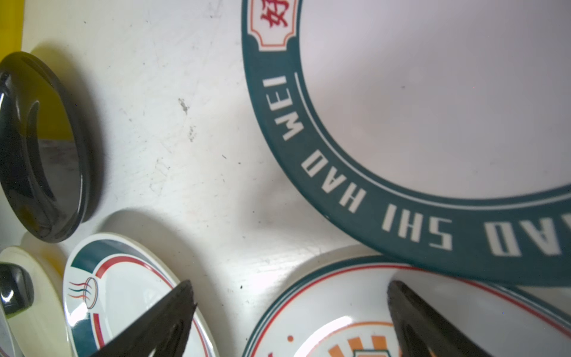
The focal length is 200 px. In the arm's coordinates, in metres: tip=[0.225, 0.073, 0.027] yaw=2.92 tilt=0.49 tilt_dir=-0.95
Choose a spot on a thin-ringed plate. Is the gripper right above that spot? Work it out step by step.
Thin-ringed plate: pixel (328, 317)
Going straight down, the gripper lands at: (301, 265)
Offset right in the image ~ 0.016 m
Offset up in the image ~ -0.026 m
Image right, in the arm's axes = (cos(yaw), sin(yaw)) = (cos(2.92), sin(2.92)) = (-0.976, 0.220)
Image up, in the arm's axes = (-sin(yaw), cos(yaw)) = (-0.220, -0.976)
Move = offset right * image right + offset up * image up = 0.016 * (-0.976, 0.220) + (-0.026) * (-0.220, -0.976) = (-0.010, 0.029) m
Goal = tip + move = (0.225, 0.073) + (-0.010, 0.029) = (0.215, 0.102) m
Distance to move = sqrt((-0.010)**2 + 0.029**2) = 0.031 m
Lined up (within 0.02 m)? 0.031 >= 0.02, so no
